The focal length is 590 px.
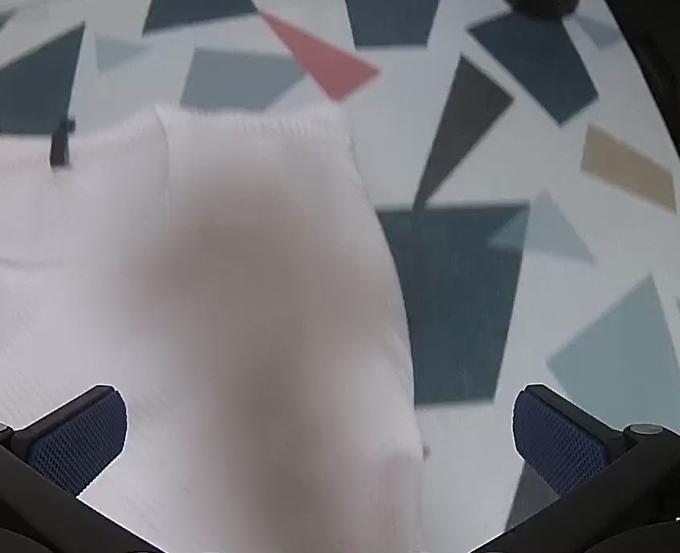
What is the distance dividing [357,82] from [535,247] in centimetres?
19.5

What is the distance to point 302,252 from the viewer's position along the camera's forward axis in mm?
377

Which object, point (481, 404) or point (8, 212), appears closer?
point (481, 404)

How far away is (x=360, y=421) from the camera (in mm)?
331

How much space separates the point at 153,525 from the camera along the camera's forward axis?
0.317 meters

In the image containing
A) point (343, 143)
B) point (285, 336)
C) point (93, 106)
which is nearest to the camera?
point (285, 336)

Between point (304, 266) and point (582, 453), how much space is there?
284 millimetres

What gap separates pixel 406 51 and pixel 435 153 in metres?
0.110

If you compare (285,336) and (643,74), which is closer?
(285,336)

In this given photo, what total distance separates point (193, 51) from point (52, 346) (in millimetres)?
281

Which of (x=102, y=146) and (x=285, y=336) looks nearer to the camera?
(x=285, y=336)

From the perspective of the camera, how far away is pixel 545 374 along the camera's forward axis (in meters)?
0.375

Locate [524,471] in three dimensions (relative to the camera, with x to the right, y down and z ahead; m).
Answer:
(0.114, 0.121, 0.349)

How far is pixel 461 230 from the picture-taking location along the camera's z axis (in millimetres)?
419

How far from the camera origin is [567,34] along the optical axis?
0.504 meters

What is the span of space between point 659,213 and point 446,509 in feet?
0.902

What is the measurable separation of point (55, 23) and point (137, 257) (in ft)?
0.990

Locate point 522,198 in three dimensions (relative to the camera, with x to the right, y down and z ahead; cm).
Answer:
(13.4, -5.6, 42.9)

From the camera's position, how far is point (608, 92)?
1.556 feet

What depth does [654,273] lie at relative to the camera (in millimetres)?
404

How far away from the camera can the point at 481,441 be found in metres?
0.358

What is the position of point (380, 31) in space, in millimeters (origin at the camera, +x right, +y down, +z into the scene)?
(36, -213, 501)

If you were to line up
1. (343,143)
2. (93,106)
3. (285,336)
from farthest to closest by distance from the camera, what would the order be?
(93,106) → (343,143) → (285,336)
